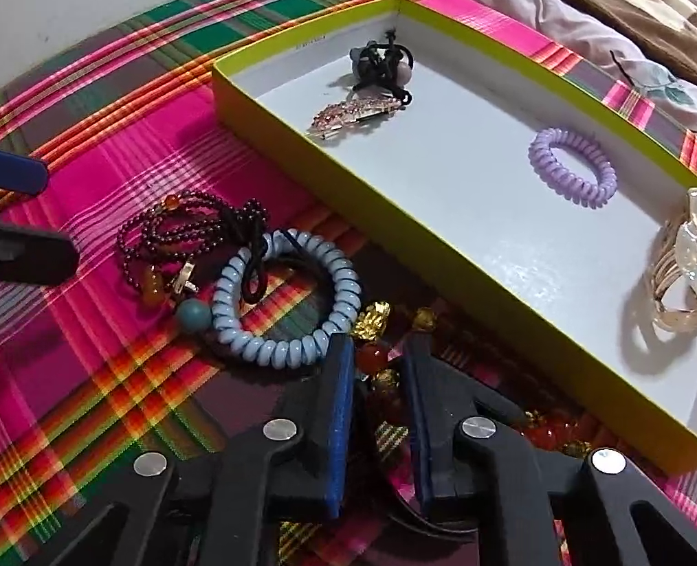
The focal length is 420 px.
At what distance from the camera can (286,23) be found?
0.857 ft

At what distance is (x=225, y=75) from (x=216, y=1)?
18.2 cm

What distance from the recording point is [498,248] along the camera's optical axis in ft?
0.57

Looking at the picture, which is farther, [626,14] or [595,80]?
[626,14]

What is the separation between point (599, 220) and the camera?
0.19m

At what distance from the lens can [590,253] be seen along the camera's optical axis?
177 millimetres

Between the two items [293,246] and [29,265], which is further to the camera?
[293,246]

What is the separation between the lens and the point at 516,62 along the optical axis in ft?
0.70

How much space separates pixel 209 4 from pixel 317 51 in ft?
0.45

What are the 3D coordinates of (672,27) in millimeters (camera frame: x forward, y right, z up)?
(549, 659, 505)

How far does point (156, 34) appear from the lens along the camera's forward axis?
24.5 centimetres

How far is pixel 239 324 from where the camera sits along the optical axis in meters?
0.14

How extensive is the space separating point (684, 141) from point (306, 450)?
0.35 meters

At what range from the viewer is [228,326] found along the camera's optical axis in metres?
0.14

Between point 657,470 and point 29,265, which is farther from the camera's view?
point 657,470

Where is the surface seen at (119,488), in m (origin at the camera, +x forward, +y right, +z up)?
(0.061, -0.040, -0.037)

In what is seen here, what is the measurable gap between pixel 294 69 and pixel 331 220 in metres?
0.10
